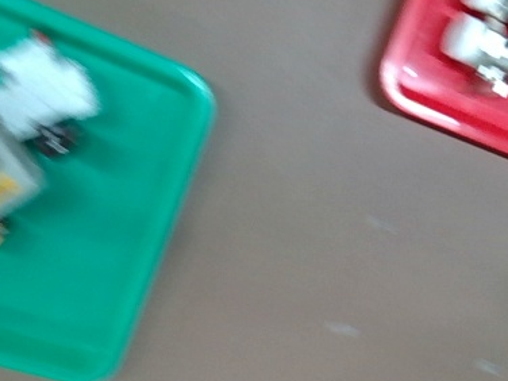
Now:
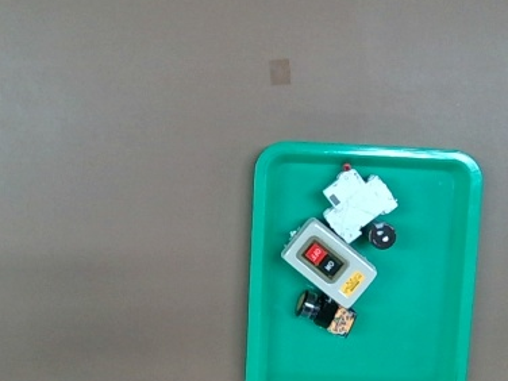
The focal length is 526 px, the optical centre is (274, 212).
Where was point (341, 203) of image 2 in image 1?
[16, 82]
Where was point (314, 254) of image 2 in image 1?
out of view
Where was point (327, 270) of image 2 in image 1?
out of view
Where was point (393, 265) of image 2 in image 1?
[76, 184]
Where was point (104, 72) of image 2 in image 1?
out of view
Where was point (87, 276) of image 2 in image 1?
out of view
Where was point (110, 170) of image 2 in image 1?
out of view
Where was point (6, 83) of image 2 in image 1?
out of view
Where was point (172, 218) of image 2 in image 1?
out of view
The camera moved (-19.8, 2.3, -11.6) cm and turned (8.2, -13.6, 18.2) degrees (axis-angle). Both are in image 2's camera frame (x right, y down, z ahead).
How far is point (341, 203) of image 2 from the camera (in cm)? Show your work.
Match in image 1: (16, 82)
Lens distortion: small
With the camera's turn undone = (16, 82) rotated by (-8.2, 13.6, -18.2) degrees = (145, 226)
Disparity in x = 145 - 341 = -196 px
Pixels from centre = 145 - 274 = -129 px
Depth = (focal length * move right - pixels from centre * move ahead) / disparity = (526 * (-19.8) - (-129) * (-11.6)) / (-196) = (-10414.8 - 1496.4) / (-196) = -11911.2 / (-196) = 60.8 cm
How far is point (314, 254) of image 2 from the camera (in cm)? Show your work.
Match in image 1: out of view, so can't triangulate
Depth by eye ≈ 58.4 cm
